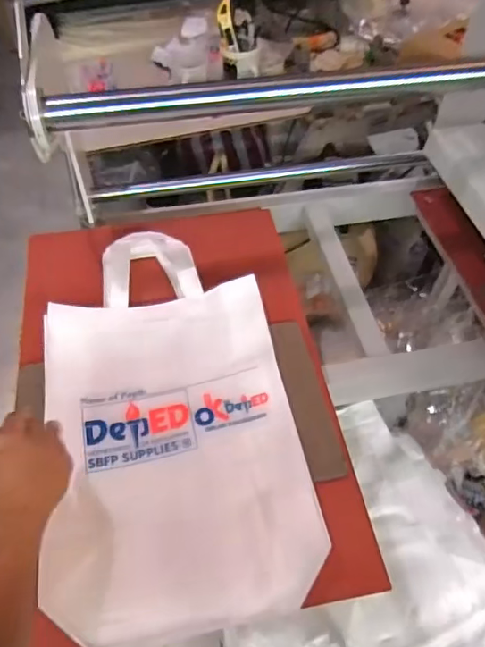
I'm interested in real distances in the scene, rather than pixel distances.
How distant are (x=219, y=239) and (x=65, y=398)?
366 millimetres

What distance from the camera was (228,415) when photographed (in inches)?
24.22

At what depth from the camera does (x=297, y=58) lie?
1.282 metres

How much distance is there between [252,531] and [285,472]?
74 mm

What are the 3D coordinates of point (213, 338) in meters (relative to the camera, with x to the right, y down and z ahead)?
(-0.041, 0.020, 0.689)

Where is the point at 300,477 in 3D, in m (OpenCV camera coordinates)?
(0.065, 0.172, 0.558)

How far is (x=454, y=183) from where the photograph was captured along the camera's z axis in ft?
2.519

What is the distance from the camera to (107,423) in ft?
2.006

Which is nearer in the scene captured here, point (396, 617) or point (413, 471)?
point (396, 617)

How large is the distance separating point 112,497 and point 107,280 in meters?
0.330

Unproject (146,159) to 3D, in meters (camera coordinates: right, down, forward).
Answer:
(-0.321, -0.544, 1.668)

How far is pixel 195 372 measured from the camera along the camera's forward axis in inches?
26.07

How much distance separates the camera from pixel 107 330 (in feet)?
2.284

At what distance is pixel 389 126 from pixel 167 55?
571 millimetres

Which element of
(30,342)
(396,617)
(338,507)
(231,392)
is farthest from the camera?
(396,617)

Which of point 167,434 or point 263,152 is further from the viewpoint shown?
point 263,152

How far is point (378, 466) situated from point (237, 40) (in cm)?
93.9

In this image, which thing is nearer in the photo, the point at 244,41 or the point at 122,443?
the point at 122,443

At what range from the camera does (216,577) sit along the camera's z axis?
1.653ft

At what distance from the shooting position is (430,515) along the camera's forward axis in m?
0.918

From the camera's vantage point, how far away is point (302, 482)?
0.554 m

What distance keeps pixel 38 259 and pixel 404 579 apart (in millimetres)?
797

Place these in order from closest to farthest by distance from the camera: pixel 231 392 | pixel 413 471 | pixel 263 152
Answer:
pixel 231 392 → pixel 413 471 → pixel 263 152
